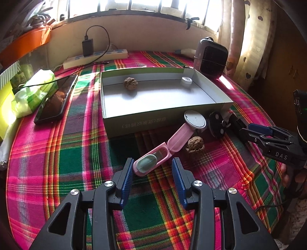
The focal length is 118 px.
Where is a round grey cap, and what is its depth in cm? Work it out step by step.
Position in the image: (195, 120)
Edges: (184, 112), (205, 127)
Size in pixels = √((205 − 184)² + (127 − 112)²) = 26 px
Physical size ≈ 3.4 cm
Depth = focal length × physical size / size in pixels = 118 × 3.4 / 26 = 15.4 cm
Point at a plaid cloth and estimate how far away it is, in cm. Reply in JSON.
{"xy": [76, 153], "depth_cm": 12.8}
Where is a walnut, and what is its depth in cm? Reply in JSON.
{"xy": [195, 144], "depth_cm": 13.2}
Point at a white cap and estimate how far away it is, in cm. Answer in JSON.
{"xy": [185, 81], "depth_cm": 25.1}
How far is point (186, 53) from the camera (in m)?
0.47
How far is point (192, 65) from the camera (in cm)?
43.0
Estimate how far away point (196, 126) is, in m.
0.14
